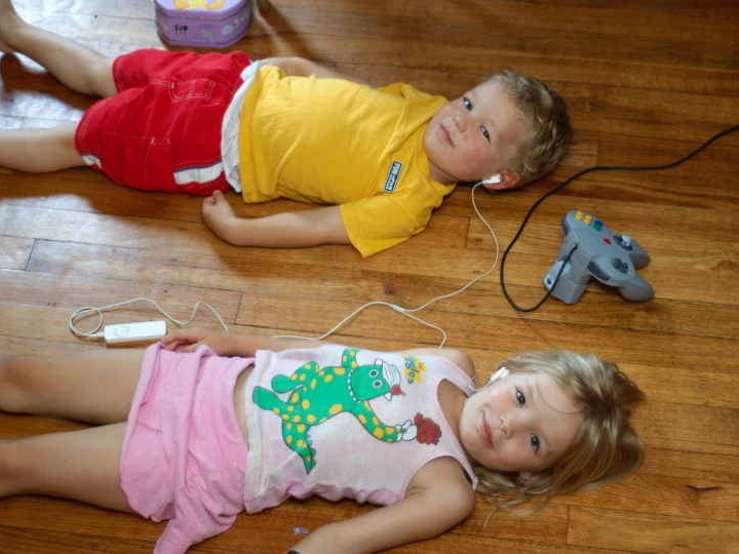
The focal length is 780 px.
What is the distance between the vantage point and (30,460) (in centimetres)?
139

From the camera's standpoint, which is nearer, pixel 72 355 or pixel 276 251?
pixel 72 355

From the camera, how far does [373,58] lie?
84.4 inches

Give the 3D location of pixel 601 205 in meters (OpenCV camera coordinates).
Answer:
(0.57, -0.18, 1.93)

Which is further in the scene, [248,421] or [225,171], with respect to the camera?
[225,171]

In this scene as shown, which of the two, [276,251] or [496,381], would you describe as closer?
[496,381]

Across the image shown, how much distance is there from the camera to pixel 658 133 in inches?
80.7

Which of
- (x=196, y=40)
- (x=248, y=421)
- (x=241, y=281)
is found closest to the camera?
(x=248, y=421)

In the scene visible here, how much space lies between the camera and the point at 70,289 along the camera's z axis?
5.59ft

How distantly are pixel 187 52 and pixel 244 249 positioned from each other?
1.66 ft

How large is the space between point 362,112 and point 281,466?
2.77 ft

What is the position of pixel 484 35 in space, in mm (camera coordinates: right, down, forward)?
(328, -687, 2218)

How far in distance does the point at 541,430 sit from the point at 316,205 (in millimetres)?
797

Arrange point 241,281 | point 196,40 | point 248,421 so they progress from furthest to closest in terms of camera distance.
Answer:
point 196,40 → point 241,281 → point 248,421

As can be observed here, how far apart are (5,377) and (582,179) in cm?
139

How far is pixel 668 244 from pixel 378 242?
0.70 m

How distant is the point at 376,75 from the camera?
2.11 meters

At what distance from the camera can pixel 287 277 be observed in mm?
1765

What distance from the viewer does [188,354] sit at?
1481 mm

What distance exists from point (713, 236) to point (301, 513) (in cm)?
118

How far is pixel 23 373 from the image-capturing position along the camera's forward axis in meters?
1.48

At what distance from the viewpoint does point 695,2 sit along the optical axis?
232cm

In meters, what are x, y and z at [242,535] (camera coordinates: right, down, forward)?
(-0.24, 0.48, 1.45)
